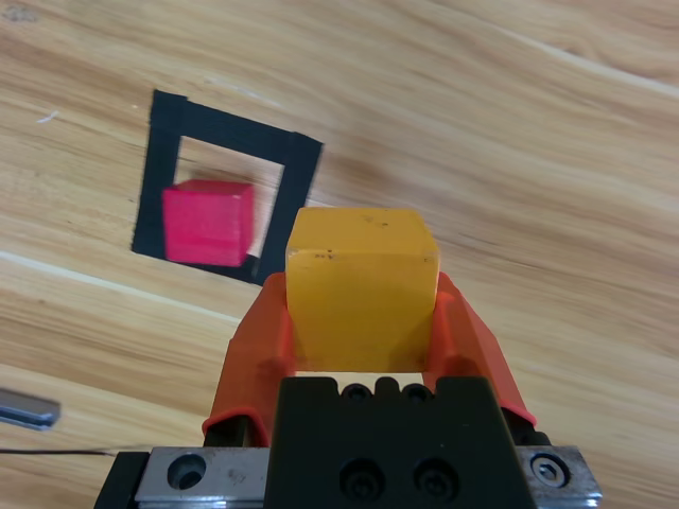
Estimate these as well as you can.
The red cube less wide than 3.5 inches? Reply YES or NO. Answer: YES
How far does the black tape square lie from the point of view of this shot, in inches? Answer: It's about 9.8 inches away.
